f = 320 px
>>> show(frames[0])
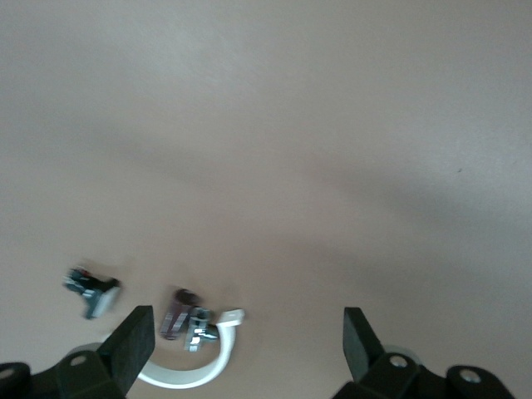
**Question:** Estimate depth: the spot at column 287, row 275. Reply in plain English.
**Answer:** About 39.6 cm.

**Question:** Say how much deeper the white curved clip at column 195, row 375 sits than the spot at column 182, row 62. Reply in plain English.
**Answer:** Approximately 9.4 cm.

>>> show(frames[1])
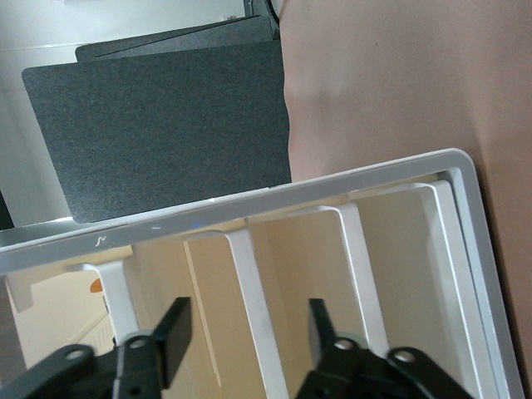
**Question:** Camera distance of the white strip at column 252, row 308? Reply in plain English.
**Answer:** I'd say 18.2 cm.

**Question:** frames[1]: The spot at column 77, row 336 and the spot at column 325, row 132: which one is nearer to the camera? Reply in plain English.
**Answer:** The spot at column 77, row 336 is the nearer one.

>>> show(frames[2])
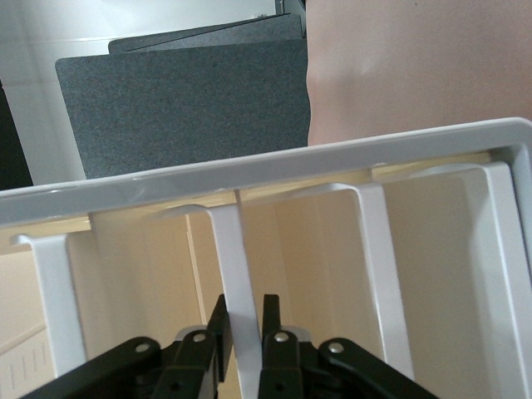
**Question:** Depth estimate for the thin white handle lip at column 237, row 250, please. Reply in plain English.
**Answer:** That's 14.2 cm.

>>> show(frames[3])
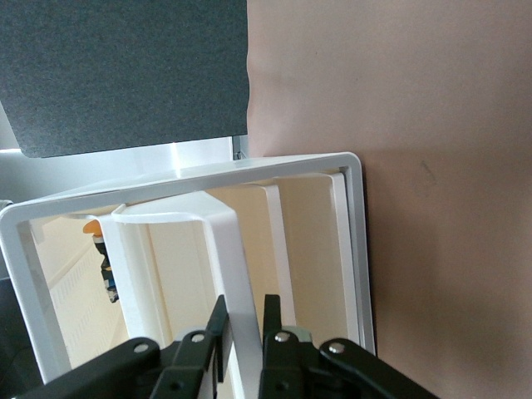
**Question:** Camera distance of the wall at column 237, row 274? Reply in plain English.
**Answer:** 14.8 cm from the camera.

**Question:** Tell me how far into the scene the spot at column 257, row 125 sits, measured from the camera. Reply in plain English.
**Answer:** Its depth is about 62.8 cm.

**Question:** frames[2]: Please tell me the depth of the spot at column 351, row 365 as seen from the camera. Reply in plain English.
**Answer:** About 10.1 cm.

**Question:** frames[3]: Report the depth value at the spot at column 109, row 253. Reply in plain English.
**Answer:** About 24.5 cm.

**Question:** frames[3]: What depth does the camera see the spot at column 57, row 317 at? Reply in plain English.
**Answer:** 27.2 cm, roughly.

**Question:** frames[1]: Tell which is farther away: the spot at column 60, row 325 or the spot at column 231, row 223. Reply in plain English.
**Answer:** The spot at column 60, row 325 is the more distant one.

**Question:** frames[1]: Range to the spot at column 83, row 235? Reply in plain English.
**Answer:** It's 16.2 cm away.

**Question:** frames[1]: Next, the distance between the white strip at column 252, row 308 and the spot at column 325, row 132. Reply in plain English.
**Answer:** The distance is about 30.9 cm.

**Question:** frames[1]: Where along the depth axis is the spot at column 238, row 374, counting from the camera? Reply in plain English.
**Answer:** That's 22.8 cm.

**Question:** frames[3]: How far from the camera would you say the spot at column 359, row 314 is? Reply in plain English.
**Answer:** Somewhere near 32.4 cm.

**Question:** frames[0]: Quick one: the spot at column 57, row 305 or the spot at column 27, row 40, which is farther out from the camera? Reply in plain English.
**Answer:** The spot at column 57, row 305 is the more distant one.

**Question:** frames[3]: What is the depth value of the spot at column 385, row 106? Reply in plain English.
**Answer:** The depth is 25.9 cm.

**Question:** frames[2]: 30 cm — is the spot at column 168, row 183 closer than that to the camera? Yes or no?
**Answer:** Yes

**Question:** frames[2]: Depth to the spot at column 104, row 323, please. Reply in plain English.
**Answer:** Around 13.7 cm.

